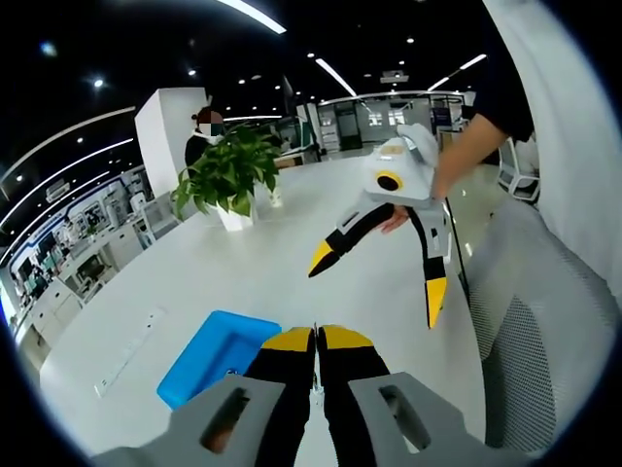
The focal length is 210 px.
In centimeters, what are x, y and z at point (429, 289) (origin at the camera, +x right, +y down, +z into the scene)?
(11.2, 5.4, 17.4)

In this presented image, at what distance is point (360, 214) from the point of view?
247 millimetres

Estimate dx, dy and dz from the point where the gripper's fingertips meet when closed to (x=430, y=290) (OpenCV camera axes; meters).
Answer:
(0.109, -0.003, 0.058)

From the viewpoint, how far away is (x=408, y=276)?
0.32 metres

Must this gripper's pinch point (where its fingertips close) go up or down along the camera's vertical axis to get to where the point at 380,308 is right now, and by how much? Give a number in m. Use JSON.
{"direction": "down", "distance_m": 0.052}

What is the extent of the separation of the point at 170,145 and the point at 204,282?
2988 mm

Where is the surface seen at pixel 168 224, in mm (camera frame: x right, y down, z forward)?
(-1762, -119, 2014)

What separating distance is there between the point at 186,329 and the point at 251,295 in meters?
0.15

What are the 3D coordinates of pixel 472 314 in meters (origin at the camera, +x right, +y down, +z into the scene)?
(0.238, 0.122, 0.224)

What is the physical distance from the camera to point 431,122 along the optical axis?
455.5 cm

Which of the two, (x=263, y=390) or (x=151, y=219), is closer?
(x=263, y=390)

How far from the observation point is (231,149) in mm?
569

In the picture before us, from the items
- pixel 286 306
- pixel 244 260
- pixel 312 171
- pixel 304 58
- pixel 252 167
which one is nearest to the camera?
pixel 286 306

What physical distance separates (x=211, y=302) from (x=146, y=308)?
0.22m

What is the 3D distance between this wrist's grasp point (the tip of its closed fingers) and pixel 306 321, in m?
0.19

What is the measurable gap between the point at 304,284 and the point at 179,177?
0.56m

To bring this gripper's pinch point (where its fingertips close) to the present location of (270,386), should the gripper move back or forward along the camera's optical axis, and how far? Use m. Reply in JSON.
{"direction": "back", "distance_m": 0.064}

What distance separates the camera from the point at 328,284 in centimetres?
35.6

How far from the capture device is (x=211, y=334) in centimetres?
24.8

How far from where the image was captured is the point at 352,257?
0.41 metres

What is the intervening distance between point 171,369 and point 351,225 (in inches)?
11.95

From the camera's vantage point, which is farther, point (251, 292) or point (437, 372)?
point (251, 292)

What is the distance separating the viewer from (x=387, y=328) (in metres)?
0.25

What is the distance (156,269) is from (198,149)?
1.05 m

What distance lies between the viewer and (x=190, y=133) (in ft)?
8.42

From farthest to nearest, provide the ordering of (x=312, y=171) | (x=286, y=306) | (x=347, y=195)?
(x=312, y=171)
(x=347, y=195)
(x=286, y=306)

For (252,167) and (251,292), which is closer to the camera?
(251,292)
